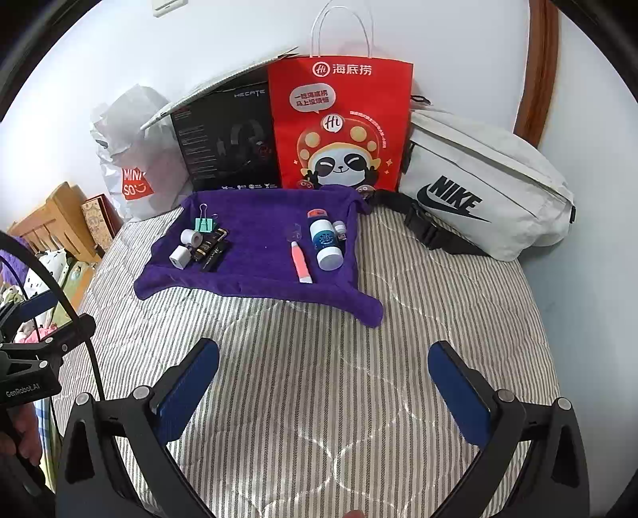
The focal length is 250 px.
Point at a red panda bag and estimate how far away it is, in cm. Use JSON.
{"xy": [339, 110], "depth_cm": 34.3}
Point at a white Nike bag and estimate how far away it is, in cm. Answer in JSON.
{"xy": [477, 177], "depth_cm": 31.5}
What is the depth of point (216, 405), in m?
0.242
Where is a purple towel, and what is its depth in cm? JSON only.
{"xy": [258, 267], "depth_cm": 36.7}
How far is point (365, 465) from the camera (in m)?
0.199
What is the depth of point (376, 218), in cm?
43.8
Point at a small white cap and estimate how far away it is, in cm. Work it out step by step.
Location: (329, 258)
Endpoints: (318, 262), (342, 254)
Size in pixels = √((342 - 318)² + (262 - 254)²) = 25 px
Real size ≈ 3.5 cm
Distance from the camera = focal length × real size / size in pixels = 250 × 3.5 / 25 = 35.0 cm
